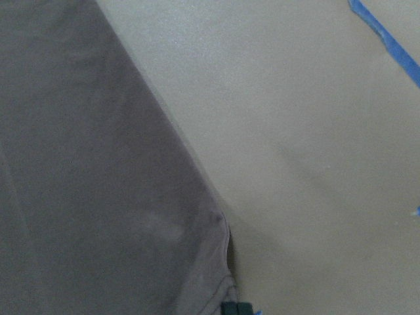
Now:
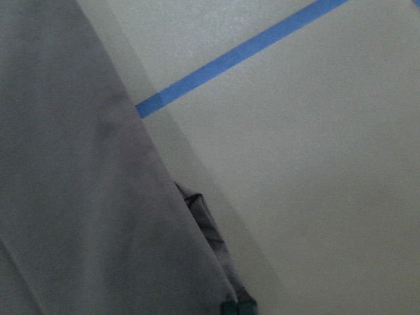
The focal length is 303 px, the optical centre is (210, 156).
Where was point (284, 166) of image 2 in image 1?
out of view
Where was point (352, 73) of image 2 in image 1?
out of view
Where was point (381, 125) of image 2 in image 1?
out of view
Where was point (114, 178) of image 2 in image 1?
out of view
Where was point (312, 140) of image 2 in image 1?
out of view
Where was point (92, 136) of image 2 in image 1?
out of view
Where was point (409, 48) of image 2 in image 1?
out of view
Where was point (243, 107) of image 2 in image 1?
out of view
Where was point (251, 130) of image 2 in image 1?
out of view
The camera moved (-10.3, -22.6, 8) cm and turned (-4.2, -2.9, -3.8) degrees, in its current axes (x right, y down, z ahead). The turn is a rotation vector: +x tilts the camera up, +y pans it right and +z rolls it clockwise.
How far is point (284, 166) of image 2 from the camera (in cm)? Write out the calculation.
Match in image 1: out of view, so can't triangulate
Depth by eye ≈ 17.7 cm
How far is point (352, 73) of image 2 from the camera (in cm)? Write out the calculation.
Match in image 1: out of view, so can't triangulate
Depth by eye ≈ 17.8 cm
